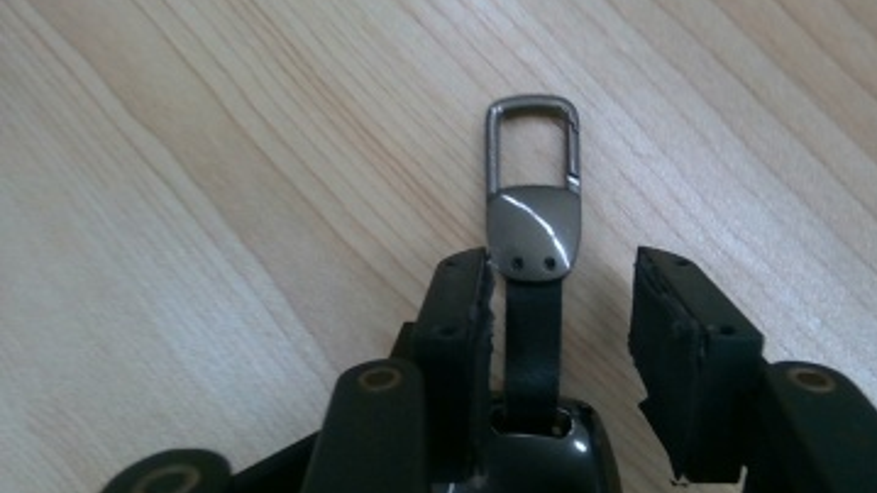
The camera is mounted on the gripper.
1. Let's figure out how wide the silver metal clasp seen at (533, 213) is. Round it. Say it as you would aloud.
two centimetres
